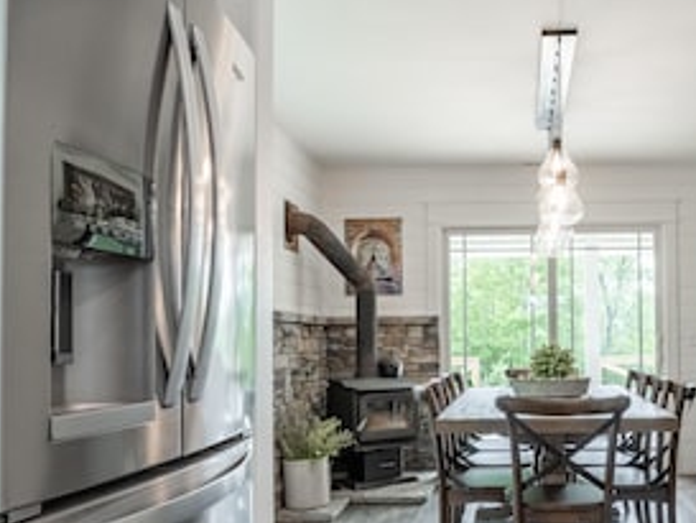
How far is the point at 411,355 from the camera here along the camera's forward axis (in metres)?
6.56

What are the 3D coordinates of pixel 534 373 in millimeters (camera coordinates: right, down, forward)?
(947, 571, 3824)

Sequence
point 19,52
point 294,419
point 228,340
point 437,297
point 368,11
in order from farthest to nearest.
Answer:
point 437,297 > point 294,419 > point 368,11 > point 228,340 > point 19,52

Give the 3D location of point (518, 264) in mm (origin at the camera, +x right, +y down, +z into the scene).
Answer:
(1479, 21, 6560)

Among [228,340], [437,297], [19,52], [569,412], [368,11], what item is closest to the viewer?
[19,52]

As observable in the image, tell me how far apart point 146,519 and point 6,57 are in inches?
26.3

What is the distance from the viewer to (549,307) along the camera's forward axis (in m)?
6.45

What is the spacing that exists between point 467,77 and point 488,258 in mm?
2446

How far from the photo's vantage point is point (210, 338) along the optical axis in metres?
1.45

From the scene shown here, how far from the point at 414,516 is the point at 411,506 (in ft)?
0.87

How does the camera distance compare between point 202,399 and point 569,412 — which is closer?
point 202,399

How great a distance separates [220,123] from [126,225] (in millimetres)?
424

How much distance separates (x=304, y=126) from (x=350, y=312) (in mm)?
1754

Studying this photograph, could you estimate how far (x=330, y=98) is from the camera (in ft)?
16.5

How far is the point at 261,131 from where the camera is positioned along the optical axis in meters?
2.15

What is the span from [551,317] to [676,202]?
1.45m

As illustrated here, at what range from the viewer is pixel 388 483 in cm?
573

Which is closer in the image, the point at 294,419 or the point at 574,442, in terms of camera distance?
the point at 574,442

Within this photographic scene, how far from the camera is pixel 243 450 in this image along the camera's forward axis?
1699 millimetres

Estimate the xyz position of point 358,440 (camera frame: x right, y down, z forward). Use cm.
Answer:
(10, 130, 567)

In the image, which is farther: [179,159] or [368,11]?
[368,11]

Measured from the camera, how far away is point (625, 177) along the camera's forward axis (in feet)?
20.8

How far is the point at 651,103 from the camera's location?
4.68m
